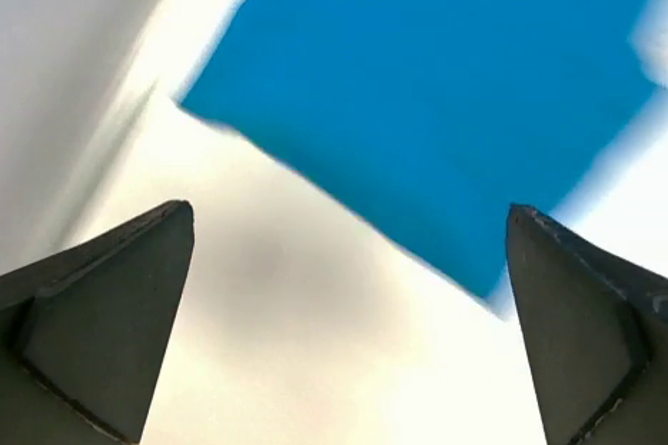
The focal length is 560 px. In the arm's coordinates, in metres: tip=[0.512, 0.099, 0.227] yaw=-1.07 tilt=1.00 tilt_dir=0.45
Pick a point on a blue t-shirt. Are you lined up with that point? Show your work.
Blue t-shirt: at (449, 47)
Going straight down, the gripper lands at: (336, 217)
Error right in the image ≈ 0.073 m
Error up in the image ≈ 0.111 m
Image right, in the arm's axes = (cos(yaw), sin(yaw)) = (cos(-1.07), sin(-1.07)) = (0.480, -0.877)
Image up, in the arm's axes = (-sin(yaw), cos(yaw)) = (0.877, 0.480)
Move = error right × image right + error up × image up = 0.073 × (0.480, -0.877) + 0.111 × (0.877, 0.480) = (0.132, -0.011) m
New position = tip + move = (0.512, 0.099) + (0.132, -0.011) = (0.644, 0.088) m
Length of the move = √(0.132² + (-0.011)²) = 0.132 m
Lined up (within 0.02 m)? 0.132 ≥ 0.02, so no
